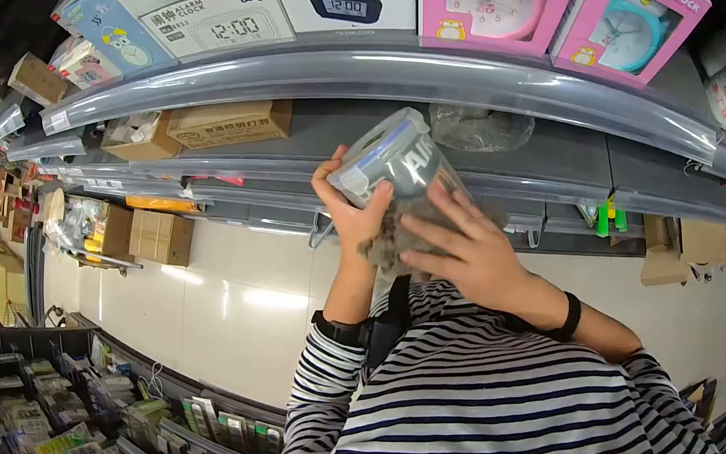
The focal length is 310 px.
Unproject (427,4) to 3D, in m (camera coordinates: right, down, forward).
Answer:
(0.046, -0.164, 0.180)

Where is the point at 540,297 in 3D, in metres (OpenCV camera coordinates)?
(0.196, 0.081, 0.296)

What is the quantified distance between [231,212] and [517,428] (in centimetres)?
141.0

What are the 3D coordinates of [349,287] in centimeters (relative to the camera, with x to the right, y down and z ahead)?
(-1.5, 7.0, 35.0)

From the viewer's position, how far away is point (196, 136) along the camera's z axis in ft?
1.78

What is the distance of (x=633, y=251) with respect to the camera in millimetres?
1015

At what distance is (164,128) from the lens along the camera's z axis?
1.732 ft

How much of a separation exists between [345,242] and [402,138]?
0.13 meters

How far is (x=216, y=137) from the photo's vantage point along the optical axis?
55.5 centimetres

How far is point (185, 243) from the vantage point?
1.39 meters

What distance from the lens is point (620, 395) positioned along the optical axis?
0.16m

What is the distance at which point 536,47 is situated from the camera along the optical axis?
0.20 m

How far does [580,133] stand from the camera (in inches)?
17.99

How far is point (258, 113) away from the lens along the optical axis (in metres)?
0.49

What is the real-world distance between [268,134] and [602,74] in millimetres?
542
